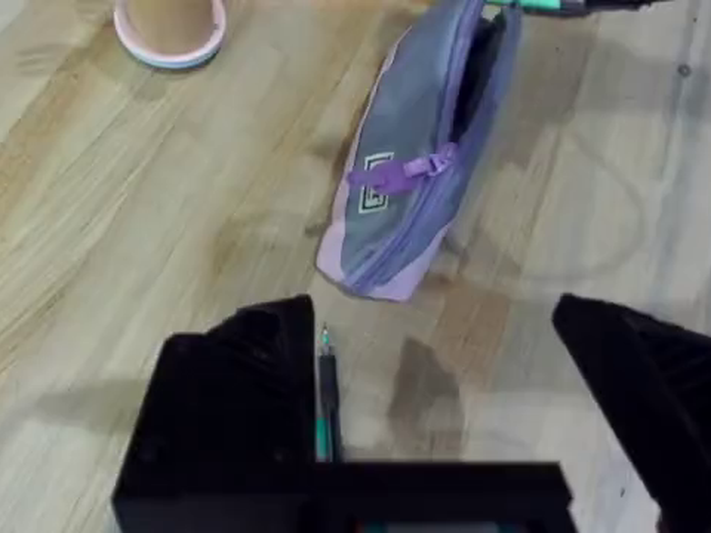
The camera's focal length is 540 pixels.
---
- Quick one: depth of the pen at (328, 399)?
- 33.7 cm
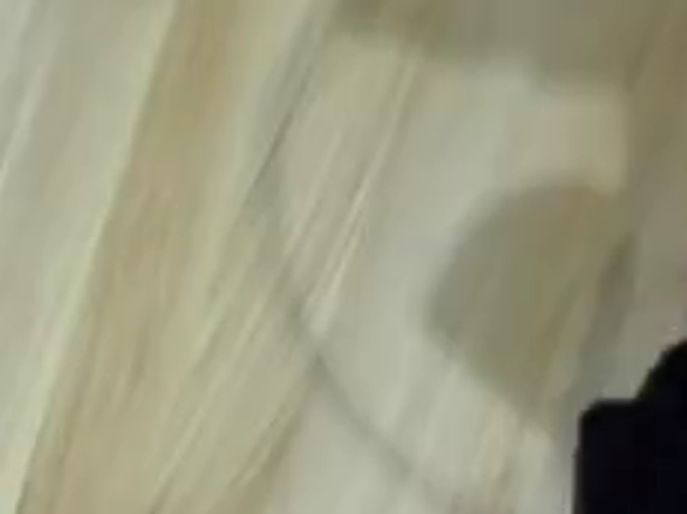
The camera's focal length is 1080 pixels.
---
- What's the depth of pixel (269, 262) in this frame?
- 40.7 cm
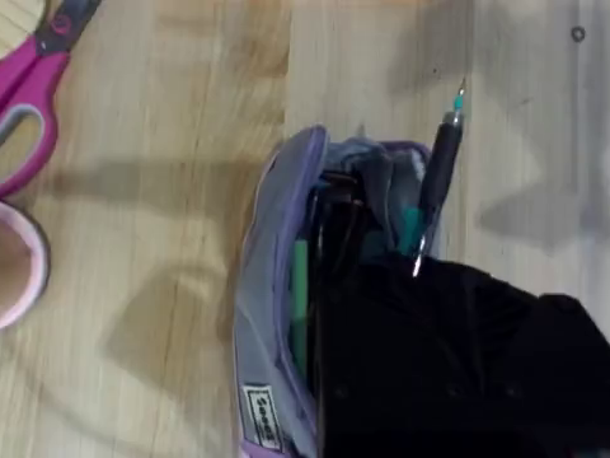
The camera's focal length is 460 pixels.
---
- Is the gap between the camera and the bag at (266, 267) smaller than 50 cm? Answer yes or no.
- Yes
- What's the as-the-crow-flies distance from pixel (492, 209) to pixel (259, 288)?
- 20.1 cm
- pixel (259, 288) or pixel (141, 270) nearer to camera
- Pixel (259, 288)
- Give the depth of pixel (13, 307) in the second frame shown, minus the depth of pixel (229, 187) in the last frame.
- 12.8 cm
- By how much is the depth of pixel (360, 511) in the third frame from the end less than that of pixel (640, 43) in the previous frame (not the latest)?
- 27.7 cm
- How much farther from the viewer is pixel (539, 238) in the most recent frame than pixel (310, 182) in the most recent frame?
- 11.7 cm
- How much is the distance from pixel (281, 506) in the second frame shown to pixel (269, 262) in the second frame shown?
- 9.1 cm
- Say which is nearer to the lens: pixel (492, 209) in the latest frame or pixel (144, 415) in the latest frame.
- Pixel (144, 415) in the latest frame
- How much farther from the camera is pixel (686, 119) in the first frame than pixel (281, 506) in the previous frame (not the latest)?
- 8.5 cm
